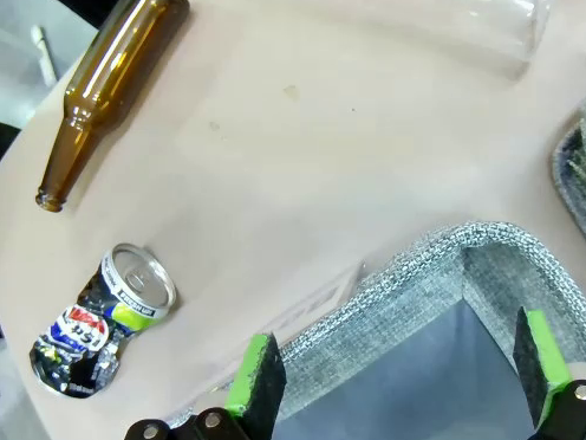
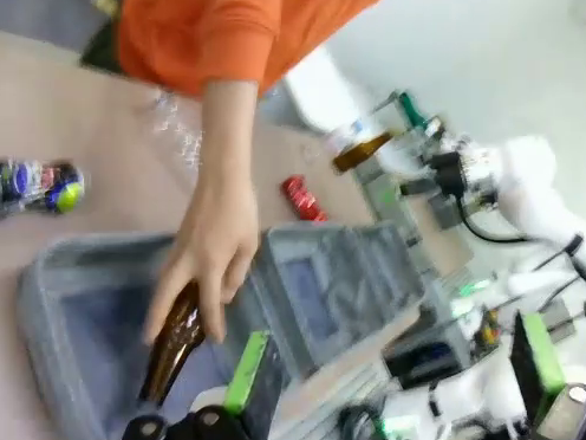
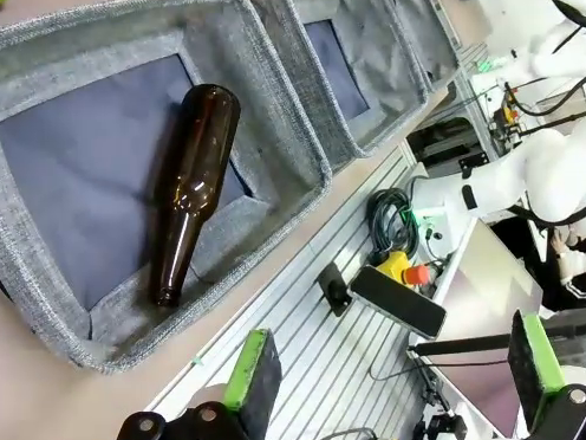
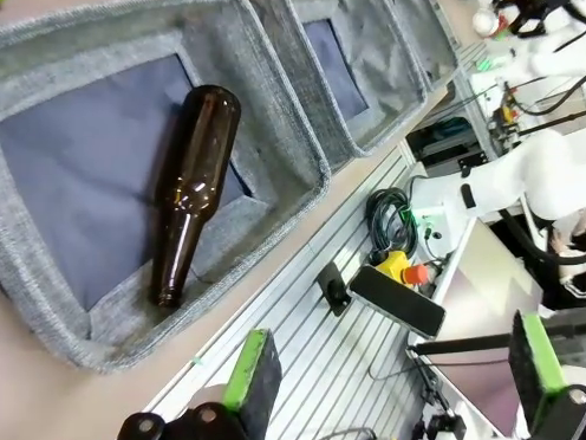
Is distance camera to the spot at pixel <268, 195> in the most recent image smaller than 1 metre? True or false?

True.

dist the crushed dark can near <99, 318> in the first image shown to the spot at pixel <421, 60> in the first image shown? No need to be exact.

0.26 metres.

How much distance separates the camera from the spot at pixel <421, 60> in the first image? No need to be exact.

0.24 metres.

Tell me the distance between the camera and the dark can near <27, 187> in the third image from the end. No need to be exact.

0.38 metres.

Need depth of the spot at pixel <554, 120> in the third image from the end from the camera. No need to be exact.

2.86 metres.

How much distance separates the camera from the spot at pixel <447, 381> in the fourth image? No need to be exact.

0.79 metres.

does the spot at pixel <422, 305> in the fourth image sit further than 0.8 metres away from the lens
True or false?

False.

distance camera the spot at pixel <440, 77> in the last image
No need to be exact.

0.86 metres.

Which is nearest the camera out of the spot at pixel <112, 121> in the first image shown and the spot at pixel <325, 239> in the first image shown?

The spot at pixel <325, 239> in the first image shown.

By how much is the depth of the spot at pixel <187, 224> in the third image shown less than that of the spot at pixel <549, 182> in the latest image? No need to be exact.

0.42 metres.

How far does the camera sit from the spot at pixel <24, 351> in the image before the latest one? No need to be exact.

0.25 metres.

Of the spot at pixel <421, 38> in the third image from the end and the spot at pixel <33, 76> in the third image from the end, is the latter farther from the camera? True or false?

False.

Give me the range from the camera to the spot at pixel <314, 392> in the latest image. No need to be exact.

0.64 metres.

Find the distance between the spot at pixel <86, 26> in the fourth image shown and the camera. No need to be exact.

0.27 metres.

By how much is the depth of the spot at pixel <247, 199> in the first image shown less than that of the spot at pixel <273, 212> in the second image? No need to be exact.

0.56 metres.

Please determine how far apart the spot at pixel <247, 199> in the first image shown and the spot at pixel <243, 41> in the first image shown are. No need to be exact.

0.11 metres.

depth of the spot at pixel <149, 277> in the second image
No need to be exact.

0.51 metres.

